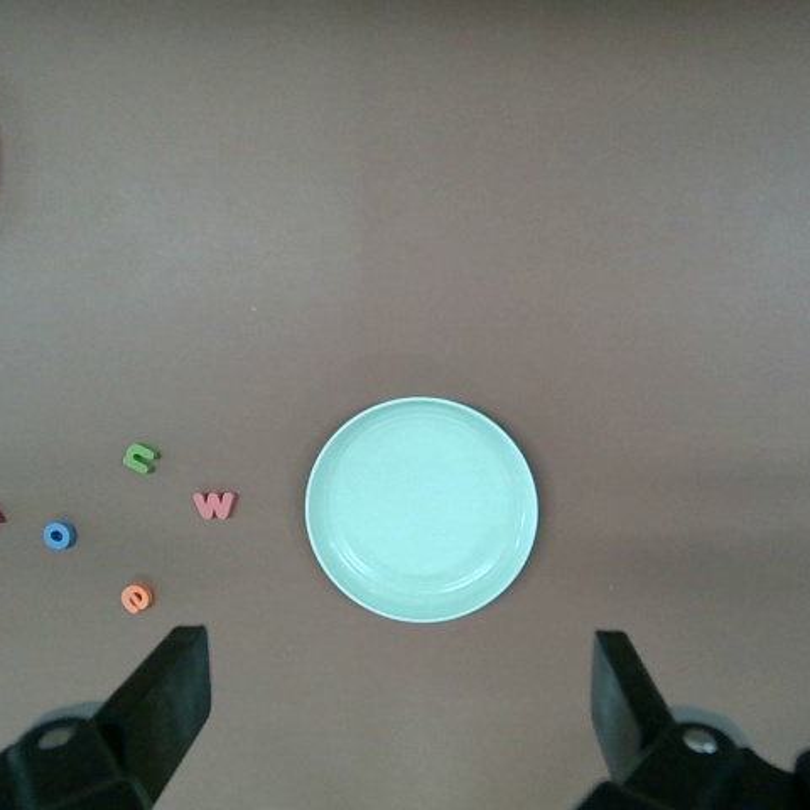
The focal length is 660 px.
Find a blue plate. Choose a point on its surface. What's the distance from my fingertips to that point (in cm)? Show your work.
Where the fingertips would meet: at (406, 645), depth ≈ 16.4 cm
Blue plate: at (421, 488), depth ≈ 57.1 cm
Forward = object depth - fingertip depth = 57.1 - 16.4 = 40.7 cm
Right of the fingertips ≈ -1.4 cm
Down from the fingertips ≈ 1.1 cm
Total distance = √(forward² + right² + down²) = √(40.7² + (-1.4)² + 1.1²) = 40.7 cm
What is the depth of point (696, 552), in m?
0.57
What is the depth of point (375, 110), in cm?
53.5
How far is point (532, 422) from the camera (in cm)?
56.3
